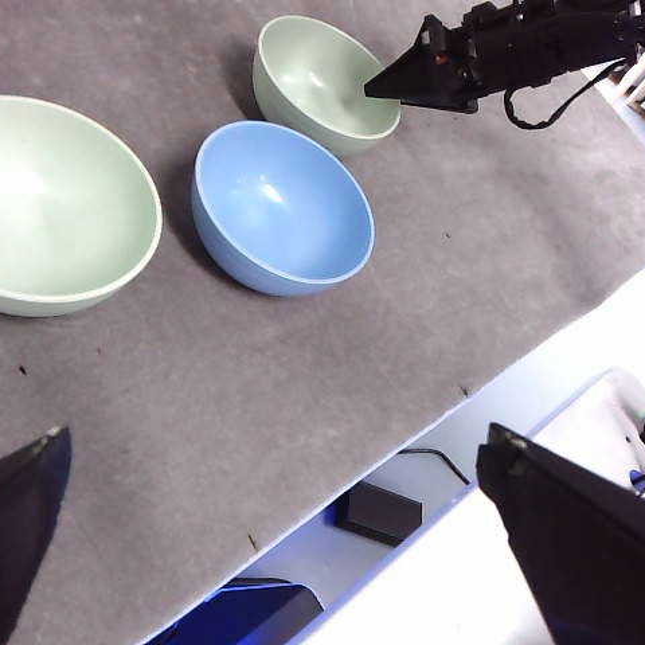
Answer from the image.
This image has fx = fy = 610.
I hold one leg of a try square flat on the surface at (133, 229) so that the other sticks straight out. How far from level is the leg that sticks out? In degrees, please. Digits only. 31
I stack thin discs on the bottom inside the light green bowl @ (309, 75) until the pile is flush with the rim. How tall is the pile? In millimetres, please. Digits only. 50
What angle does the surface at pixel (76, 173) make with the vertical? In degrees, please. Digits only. 32
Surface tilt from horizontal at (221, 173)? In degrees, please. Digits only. 59
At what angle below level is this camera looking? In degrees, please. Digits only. 47
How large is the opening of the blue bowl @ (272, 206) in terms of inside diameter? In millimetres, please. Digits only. 134
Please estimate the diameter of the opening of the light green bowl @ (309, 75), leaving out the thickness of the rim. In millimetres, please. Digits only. 133
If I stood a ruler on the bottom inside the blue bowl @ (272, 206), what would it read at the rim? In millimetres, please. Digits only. 52
